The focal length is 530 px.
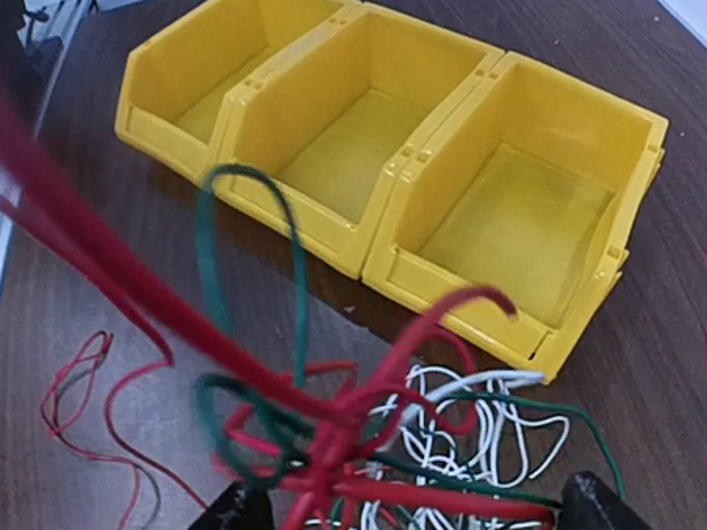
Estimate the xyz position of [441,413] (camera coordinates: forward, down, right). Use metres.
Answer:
(0.281, 0.082, 0.047)

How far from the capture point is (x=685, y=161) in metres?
0.369

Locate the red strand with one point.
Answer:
(57,225)

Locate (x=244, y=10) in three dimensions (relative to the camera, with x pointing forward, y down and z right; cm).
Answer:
(41.6, -21.7, -9.8)

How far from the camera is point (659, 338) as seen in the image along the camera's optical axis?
0.959 ft

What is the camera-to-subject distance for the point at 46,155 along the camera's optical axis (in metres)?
0.421

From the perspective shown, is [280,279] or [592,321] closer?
[592,321]

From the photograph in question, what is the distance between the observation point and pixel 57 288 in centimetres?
34.3

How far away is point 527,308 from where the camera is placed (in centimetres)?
31.1

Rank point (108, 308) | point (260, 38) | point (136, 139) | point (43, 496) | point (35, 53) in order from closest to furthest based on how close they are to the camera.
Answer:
point (43, 496) < point (108, 308) < point (136, 139) < point (260, 38) < point (35, 53)

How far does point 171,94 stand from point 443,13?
0.940ft

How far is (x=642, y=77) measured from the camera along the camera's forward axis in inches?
16.95

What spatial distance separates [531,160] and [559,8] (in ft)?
0.831

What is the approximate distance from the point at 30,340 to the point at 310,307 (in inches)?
7.90

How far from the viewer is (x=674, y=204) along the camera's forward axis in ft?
1.138

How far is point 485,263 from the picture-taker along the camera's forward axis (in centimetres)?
33.0

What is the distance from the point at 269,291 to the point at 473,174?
0.157 meters

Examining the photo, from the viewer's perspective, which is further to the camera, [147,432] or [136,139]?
[136,139]
